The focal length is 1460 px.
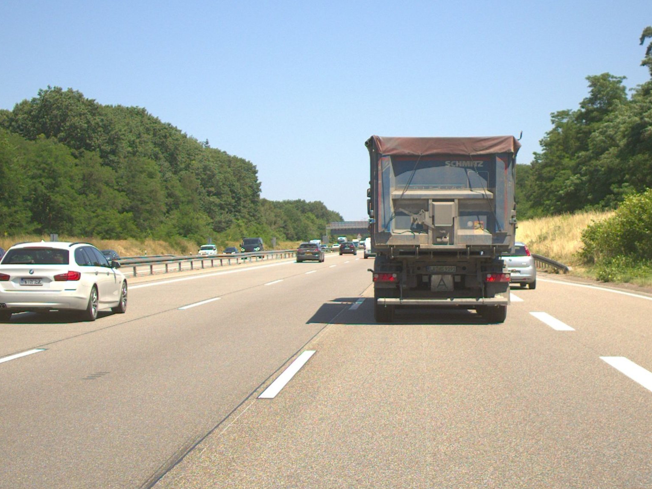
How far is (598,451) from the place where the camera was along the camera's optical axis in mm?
10566

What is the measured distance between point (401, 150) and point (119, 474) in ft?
50.2

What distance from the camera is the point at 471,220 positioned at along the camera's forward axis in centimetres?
2445

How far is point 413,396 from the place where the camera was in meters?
14.3

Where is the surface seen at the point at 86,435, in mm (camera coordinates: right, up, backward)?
(-1875, -1490, -11495)

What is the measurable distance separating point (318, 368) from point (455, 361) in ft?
6.59

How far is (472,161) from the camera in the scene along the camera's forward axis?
24.5 metres

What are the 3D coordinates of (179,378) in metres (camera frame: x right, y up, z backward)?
(-1.62, -1.47, -16.23)

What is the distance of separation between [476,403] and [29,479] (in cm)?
533

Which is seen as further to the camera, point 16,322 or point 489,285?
point 16,322

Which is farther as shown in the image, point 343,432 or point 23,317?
point 23,317

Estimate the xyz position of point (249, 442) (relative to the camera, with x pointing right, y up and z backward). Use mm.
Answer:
(-581, -1489, -11111)

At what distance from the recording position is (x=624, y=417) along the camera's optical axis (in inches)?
500

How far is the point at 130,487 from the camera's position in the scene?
9.16 m

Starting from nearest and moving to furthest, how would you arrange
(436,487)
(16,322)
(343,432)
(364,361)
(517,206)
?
(436,487) < (343,432) < (364,361) < (517,206) < (16,322)

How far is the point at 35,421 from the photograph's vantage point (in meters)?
12.4

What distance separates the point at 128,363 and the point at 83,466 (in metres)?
8.22

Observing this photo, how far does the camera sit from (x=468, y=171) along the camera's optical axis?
24.4 m

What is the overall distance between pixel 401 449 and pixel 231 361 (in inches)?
308

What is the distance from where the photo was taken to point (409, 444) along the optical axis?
11.0 metres

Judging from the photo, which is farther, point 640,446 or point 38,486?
point 640,446

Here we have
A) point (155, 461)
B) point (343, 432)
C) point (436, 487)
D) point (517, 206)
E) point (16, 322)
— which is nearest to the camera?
point (436, 487)

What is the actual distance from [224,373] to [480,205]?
869cm
